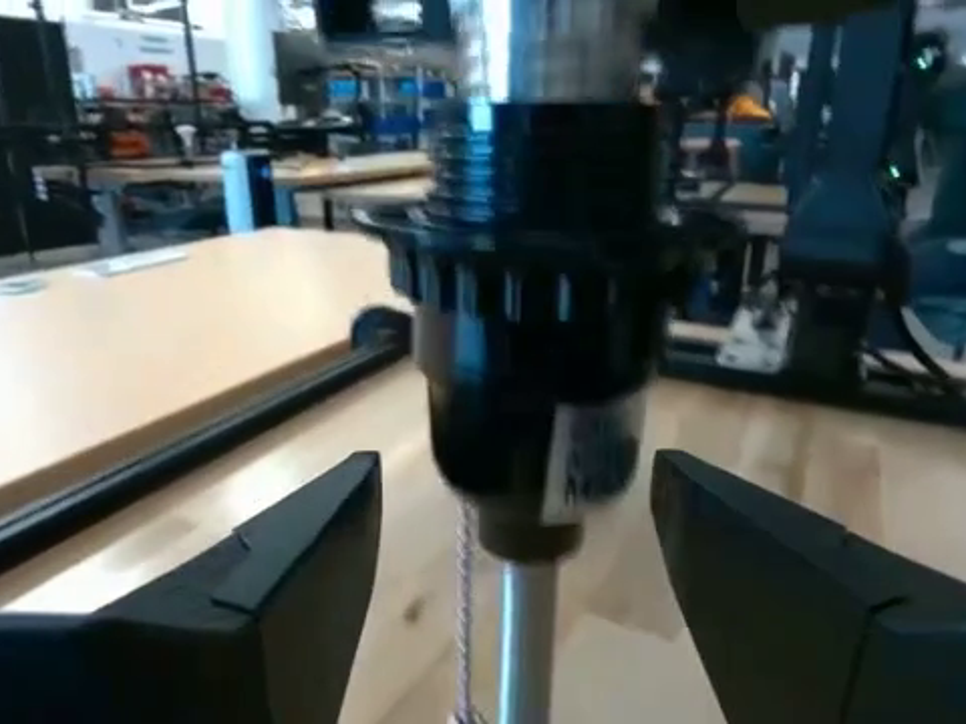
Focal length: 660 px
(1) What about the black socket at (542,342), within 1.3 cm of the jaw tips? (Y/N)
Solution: N
